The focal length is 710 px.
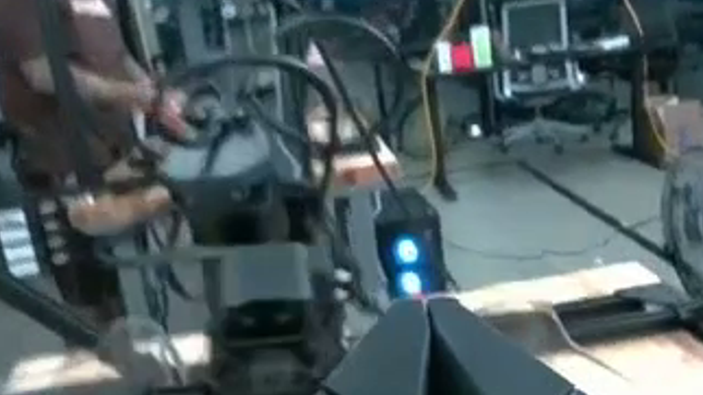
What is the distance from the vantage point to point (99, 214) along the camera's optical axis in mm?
1628

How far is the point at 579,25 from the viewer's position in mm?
4261

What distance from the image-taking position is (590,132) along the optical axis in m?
4.901

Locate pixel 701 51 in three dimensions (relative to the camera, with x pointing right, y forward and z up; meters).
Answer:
(2.274, 4.540, 0.949)

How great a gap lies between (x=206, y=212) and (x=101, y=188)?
1.463 meters

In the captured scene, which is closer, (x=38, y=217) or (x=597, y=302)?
(x=597, y=302)

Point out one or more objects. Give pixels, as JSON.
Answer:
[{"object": "person", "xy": [14, 29]}]

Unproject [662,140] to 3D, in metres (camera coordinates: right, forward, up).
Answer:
(1.849, 4.159, 0.337)

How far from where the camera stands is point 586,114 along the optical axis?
16.033 feet

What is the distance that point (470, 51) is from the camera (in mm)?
3984

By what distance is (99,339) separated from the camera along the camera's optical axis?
2.121ft

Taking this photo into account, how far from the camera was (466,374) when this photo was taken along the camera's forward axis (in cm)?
7.8

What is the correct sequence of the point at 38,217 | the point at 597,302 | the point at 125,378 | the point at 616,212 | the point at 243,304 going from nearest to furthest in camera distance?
the point at 243,304, the point at 125,378, the point at 597,302, the point at 38,217, the point at 616,212

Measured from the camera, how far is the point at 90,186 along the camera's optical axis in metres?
1.750

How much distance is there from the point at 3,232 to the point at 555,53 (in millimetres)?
3193

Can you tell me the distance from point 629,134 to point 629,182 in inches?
33.79

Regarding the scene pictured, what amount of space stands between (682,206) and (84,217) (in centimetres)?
189.8

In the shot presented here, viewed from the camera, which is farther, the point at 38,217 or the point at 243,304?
the point at 38,217
